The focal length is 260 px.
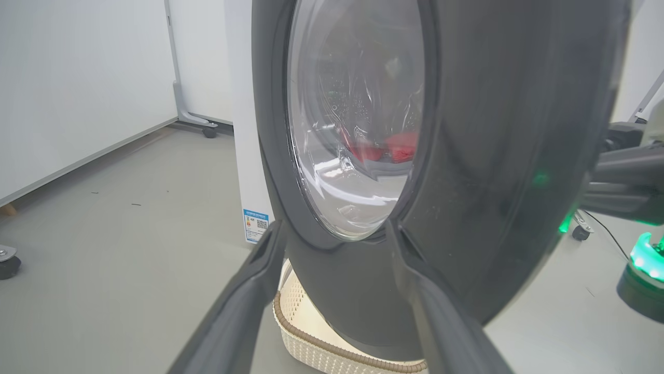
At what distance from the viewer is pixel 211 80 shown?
95.2 cm

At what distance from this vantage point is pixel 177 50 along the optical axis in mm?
901

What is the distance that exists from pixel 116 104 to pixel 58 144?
0.20m

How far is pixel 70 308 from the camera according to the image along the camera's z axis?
1.551 feet

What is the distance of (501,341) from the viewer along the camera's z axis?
47.7 cm

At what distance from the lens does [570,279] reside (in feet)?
1.96

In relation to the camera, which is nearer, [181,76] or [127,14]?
[127,14]

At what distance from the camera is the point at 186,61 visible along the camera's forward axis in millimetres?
919

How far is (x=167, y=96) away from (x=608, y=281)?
1496 millimetres

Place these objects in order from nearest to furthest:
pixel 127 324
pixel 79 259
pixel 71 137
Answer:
1. pixel 127 324
2. pixel 79 259
3. pixel 71 137

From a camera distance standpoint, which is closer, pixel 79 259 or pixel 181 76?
pixel 79 259

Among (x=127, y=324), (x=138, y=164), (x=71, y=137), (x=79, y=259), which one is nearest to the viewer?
(x=127, y=324)

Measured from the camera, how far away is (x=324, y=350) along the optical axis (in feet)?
1.29

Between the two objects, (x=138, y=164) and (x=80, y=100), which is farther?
(x=138, y=164)

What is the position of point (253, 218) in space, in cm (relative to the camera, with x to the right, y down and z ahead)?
(-17.5, 8.6, 56.3)

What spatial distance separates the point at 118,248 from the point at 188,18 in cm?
74.7

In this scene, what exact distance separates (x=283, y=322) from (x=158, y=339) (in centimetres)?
26.3

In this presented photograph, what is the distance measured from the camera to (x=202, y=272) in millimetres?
567

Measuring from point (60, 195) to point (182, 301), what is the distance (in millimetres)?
611

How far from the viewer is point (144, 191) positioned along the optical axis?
779 millimetres

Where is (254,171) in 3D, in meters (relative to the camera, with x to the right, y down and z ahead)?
(-0.148, -0.016, 0.486)

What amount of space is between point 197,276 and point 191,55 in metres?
0.78

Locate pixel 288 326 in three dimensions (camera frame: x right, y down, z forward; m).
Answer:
(-0.067, 0.226, 0.387)
